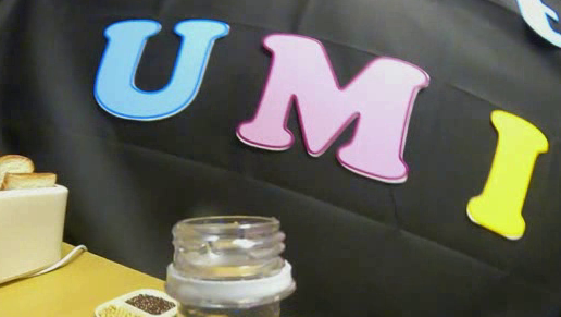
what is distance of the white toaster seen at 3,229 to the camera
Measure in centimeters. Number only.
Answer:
39.9
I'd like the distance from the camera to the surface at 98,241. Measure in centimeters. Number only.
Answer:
72.7
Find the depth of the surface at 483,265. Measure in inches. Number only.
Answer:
25.0
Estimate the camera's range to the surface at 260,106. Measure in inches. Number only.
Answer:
29.1
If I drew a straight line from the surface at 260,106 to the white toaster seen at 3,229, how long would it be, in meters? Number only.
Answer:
0.540
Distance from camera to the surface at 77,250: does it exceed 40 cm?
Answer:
Yep.
